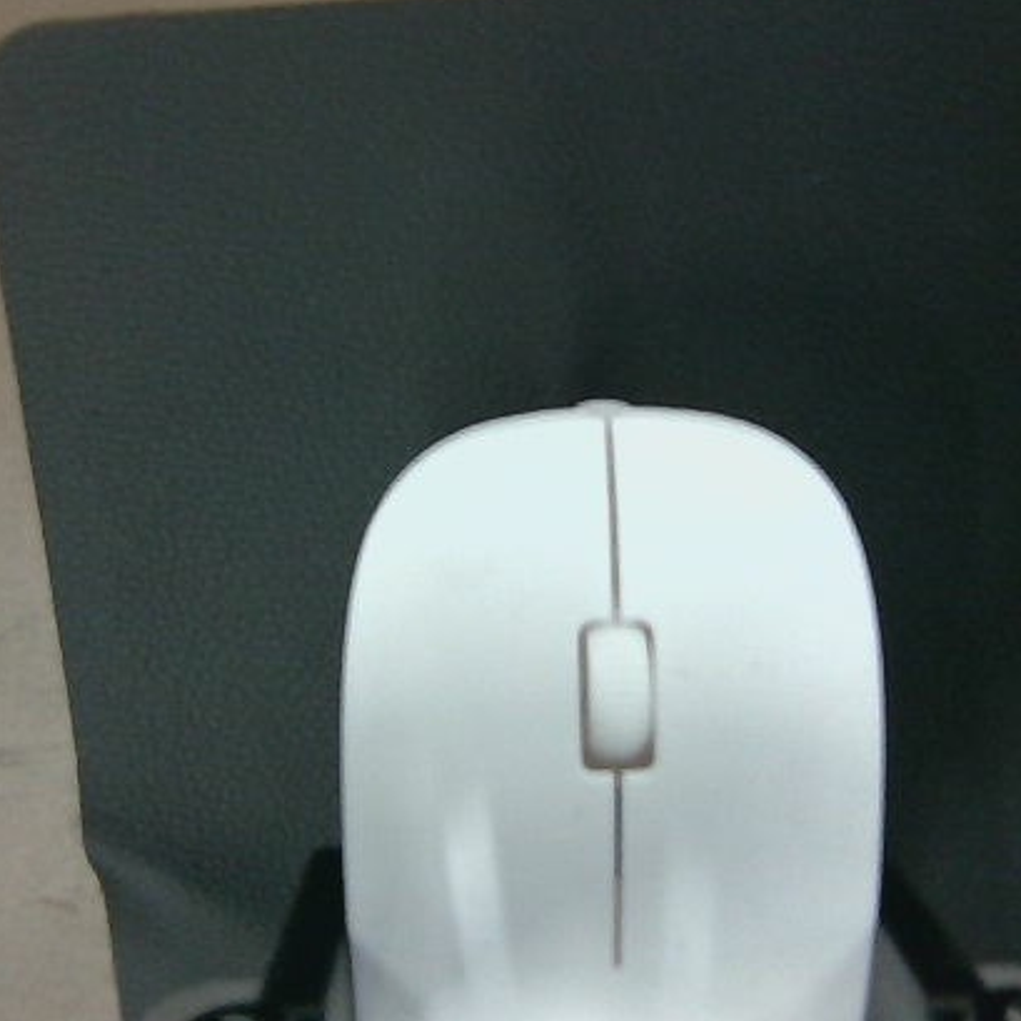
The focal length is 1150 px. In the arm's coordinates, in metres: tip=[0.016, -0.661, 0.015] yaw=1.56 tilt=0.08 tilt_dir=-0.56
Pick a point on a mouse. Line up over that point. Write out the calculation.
Mouse: pixel (612, 782)
Where the gripper would land: (597, 910)
Gap right in the image ~ 0.001 m
Gap up in the image ~ 0.031 m
Image right, in the arm's axes = (cos(yaw), sin(yaw)) = (cos(1.56), sin(1.56)) = (0.011, 1.000)
Image up, in the arm's axes = (-sin(yaw), cos(yaw)) = (-1.000, 0.011)
Move = gap right * image right + gap up * image up = 0.001 * (0.011, 1.000) + 0.031 * (-1.000, 0.011) = (-0.031, 0.001) m
Goal = tip + move = (0.016, -0.661) + (-0.031, 0.001) = (-0.015, -0.660) m
Distance to move = sqrt((-0.031)**2 + 0.001**2) = 0.031 m
Already lined up (within 0.02 m)? 0.031 >= 0.02, so no
